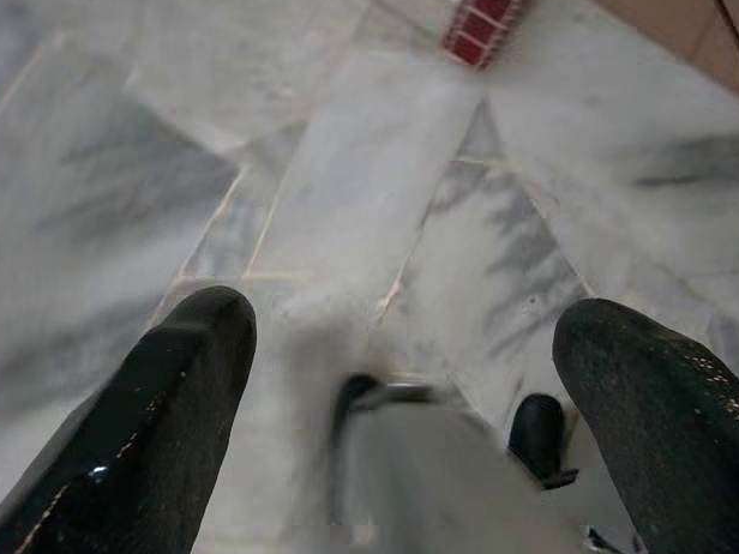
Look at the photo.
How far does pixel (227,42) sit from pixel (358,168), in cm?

About 26.2 centimetres.

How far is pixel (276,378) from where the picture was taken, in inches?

Pixel (276,378) sits about 25.6 inches away.

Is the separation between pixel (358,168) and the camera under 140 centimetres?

Yes.

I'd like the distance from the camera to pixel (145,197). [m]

Its depth is about 0.663 metres.

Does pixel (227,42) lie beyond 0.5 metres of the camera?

Yes.

